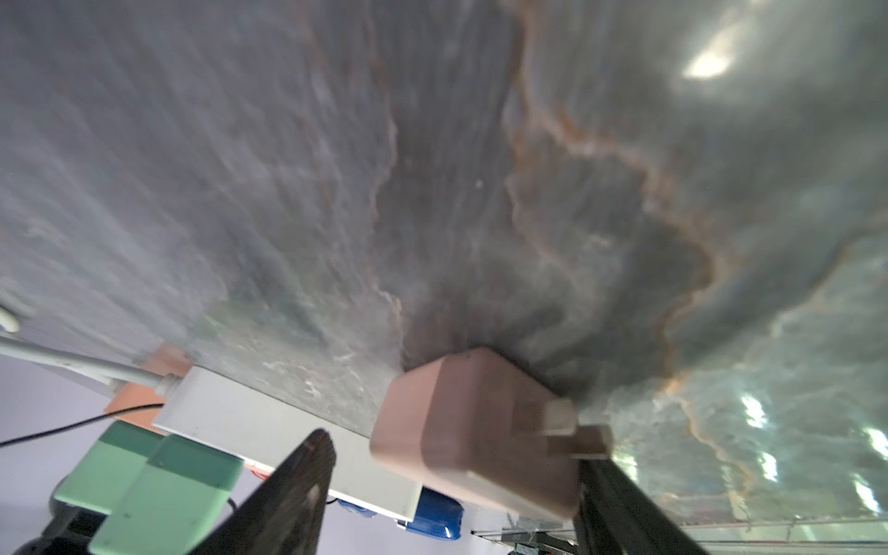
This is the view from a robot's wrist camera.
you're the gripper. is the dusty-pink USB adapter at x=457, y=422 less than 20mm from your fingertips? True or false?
False
